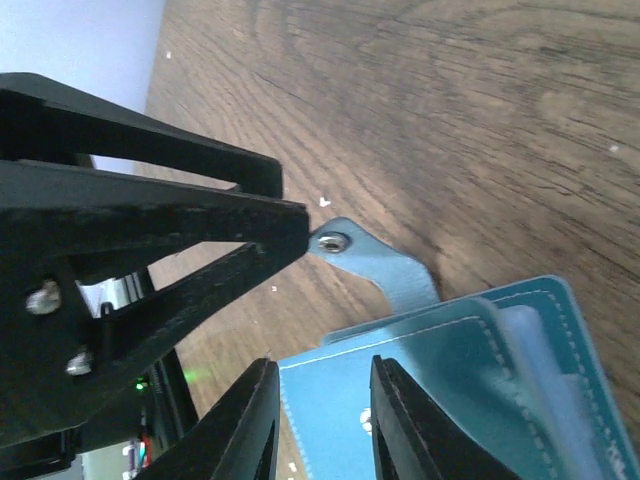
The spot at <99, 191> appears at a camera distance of 0.08 m.
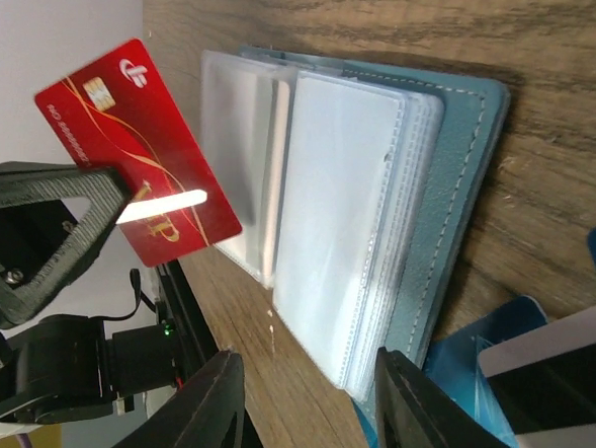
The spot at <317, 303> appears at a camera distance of 0.14 m.
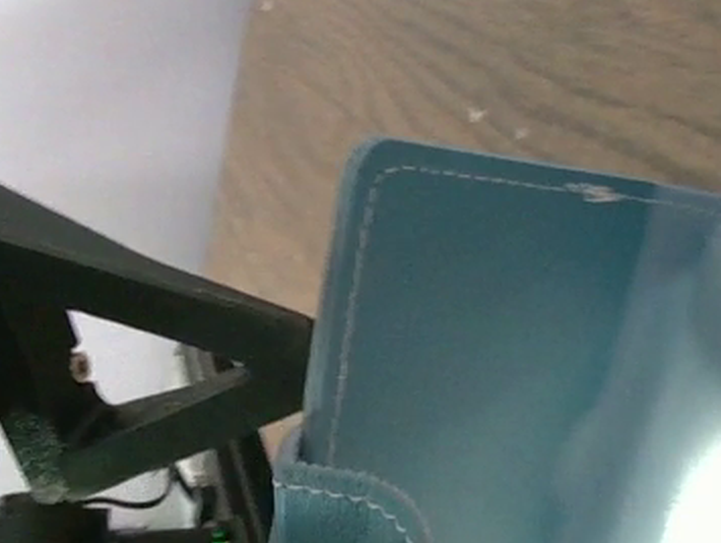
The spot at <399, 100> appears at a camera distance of 0.30 m.
